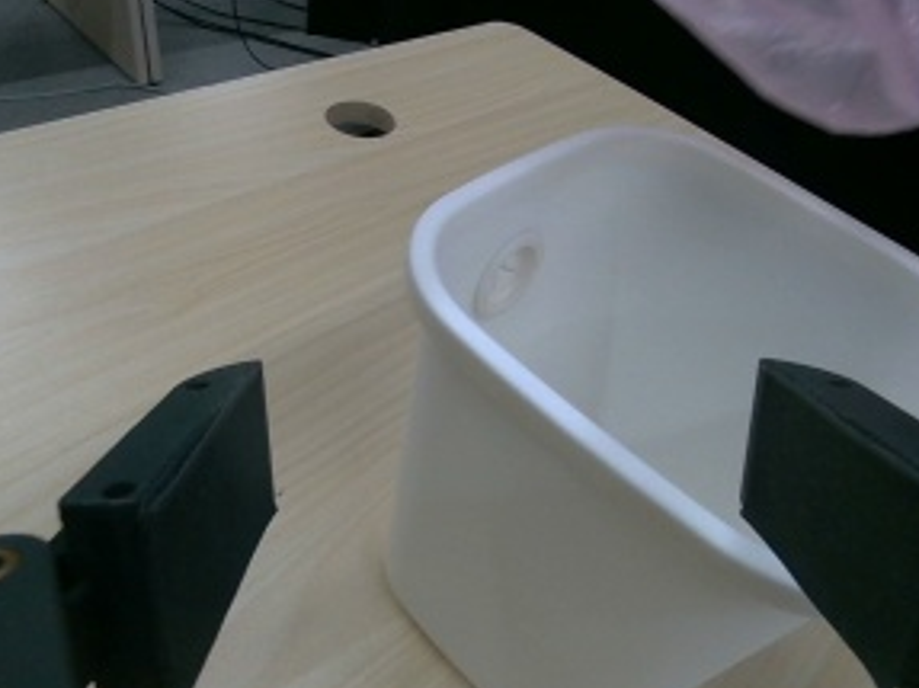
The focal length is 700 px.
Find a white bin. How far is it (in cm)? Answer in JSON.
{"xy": [626, 264], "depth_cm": 23.7}
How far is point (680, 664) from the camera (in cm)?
16.7
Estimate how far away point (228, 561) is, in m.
0.084
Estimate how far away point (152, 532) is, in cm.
6.6
